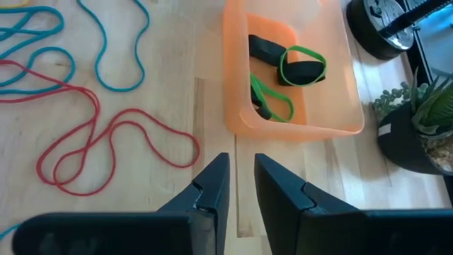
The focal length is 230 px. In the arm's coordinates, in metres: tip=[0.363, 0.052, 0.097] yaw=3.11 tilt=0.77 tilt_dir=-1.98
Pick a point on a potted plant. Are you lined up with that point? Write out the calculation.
Potted plant: pixel (415, 125)
Where the gripper would land if it went straight down: (196, 186)
Error right in the picture ≈ 0.243 m
Error up in the picture ≈ 0.071 m
Picture right, in the arm's axes = (cos(yaw), sin(yaw)) = (cos(3.11), sin(3.11)) = (-1.000, 0.032)
Picture up, in the arm's axes = (-sin(yaw), cos(yaw)) = (-0.032, -1.000)
Move = error right × picture right + error up × picture up = 0.243 × (-1.000, 0.032) + 0.071 × (-0.032, -1.000) = (-0.245, -0.063) m
Target = tip + move = (0.363, 0.052) + (-0.245, -0.063) = (0.118, -0.011) m
Length of the move = √((-0.245)² + (-0.063)²) = 0.253 m
Lined up (within 0.02 m)? 0.253 ≥ 0.02, so no
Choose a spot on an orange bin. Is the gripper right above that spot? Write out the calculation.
Orange bin: pixel (291, 22)
Where the gripper would land if it went straight down: (196, 186)
Error right in the picture ≈ 0.123 m
Error up in the picture ≈ 0.222 m
Picture right, in the arm's axes = (cos(yaw), sin(yaw)) = (cos(3.11), sin(3.11)) = (-1.000, 0.032)
Picture up, in the arm's axes = (-sin(yaw), cos(yaw)) = (-0.032, -1.000)
Move = error right × picture right + error up × picture up = 0.123 × (-1.000, 0.032) + 0.222 × (-0.032, -1.000) = (-0.130, -0.218) m
Target = tip + move = (0.363, 0.052) + (-0.130, -0.218) = (0.233, -0.166) m
Length of the move = √((-0.130)² + (-0.218)²) = 0.254 m
Lined up (within 0.02 m)? 0.254 ≥ 0.02, so no
